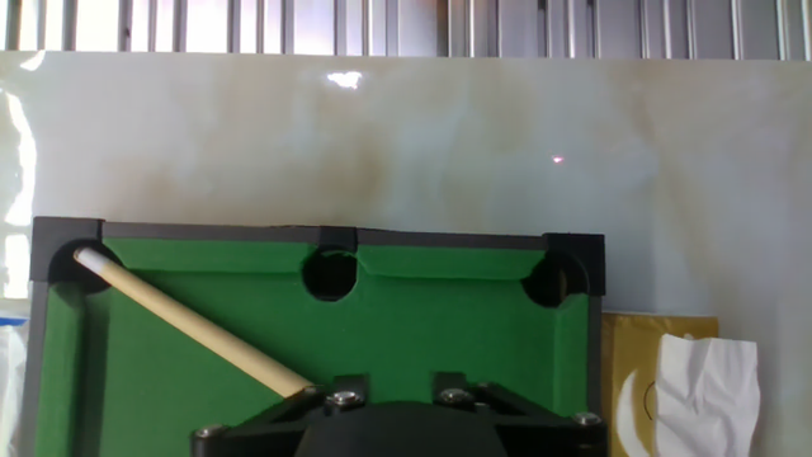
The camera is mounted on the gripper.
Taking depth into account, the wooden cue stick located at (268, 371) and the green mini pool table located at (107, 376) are 100 mm apart.
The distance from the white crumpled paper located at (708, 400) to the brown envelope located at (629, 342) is 65 mm.
